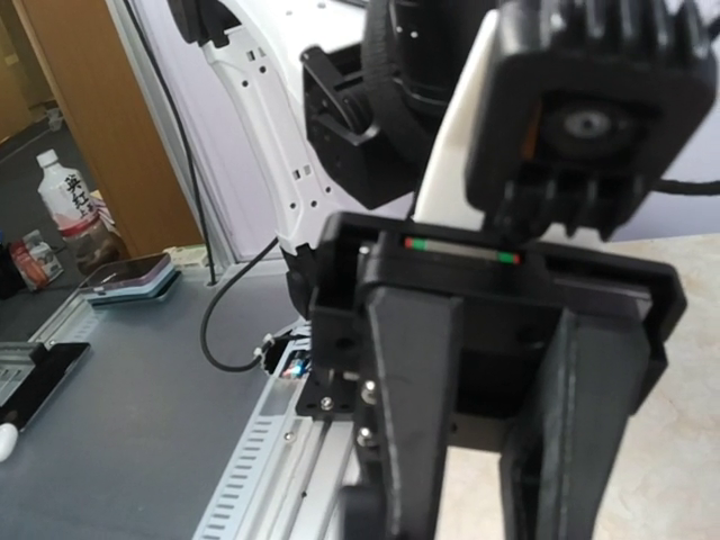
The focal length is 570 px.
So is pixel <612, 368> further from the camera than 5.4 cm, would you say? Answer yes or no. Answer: yes
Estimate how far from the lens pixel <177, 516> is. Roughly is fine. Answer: 47 cm
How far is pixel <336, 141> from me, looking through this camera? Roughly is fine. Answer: 25 cm
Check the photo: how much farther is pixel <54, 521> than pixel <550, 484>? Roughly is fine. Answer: 38 cm
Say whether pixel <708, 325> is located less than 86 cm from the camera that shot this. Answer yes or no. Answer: yes
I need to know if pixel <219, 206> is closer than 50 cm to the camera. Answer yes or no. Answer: no
